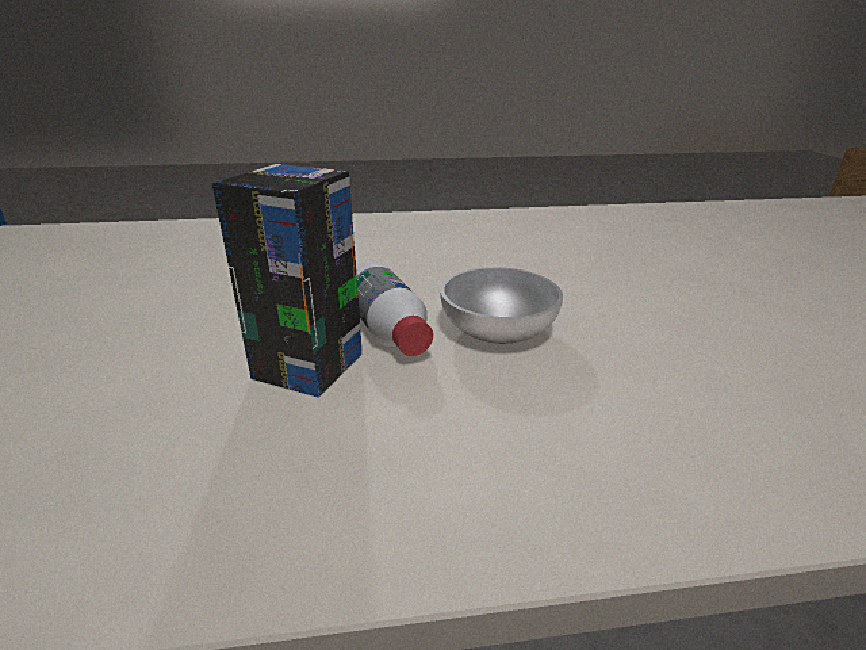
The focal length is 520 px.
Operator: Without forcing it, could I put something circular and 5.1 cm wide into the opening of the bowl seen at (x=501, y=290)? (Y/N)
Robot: Y
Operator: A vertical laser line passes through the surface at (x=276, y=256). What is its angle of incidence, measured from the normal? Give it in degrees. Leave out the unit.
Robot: 90
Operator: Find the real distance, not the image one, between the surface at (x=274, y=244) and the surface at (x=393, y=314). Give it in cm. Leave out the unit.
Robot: 11.5
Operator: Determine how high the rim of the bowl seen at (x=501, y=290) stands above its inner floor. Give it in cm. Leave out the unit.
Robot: 3.8
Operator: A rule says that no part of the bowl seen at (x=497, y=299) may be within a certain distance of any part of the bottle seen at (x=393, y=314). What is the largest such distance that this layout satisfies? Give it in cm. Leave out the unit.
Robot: 1.5
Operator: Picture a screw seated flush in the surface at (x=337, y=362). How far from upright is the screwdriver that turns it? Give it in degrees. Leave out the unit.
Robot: 90
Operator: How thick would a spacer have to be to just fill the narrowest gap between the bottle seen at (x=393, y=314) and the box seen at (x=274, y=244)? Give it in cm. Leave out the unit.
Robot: 0.9
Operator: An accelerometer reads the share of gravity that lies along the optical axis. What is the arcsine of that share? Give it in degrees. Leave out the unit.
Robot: 29
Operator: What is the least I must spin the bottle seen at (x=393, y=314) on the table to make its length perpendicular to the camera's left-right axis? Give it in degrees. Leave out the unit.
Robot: 25
